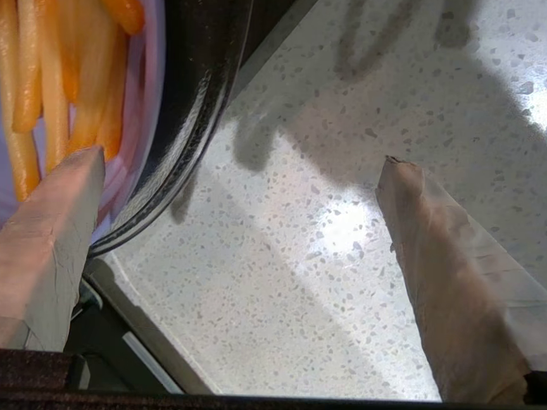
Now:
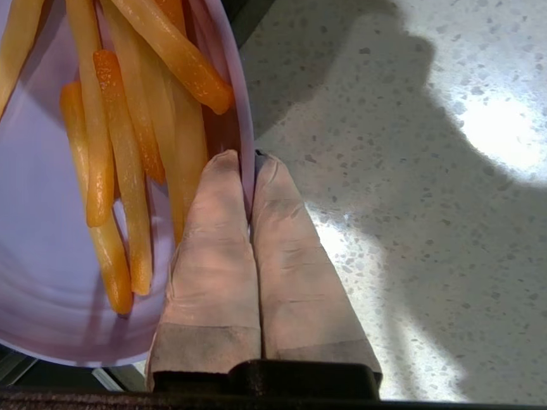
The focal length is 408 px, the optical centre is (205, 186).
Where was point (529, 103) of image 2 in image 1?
out of view
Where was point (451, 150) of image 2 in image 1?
[532, 131]
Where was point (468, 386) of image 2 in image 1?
hidden
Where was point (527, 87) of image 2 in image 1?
out of view
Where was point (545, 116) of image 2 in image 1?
out of view
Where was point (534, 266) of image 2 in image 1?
out of view
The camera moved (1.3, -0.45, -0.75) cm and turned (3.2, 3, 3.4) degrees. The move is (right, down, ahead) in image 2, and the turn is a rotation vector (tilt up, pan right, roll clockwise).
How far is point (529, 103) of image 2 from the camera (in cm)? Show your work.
In image 1: out of view, so can't triangulate
Depth by eye: about 15.2 cm
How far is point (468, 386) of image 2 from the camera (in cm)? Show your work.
In image 1: hidden, so can't triangulate
Depth by eye: about 20.4 cm
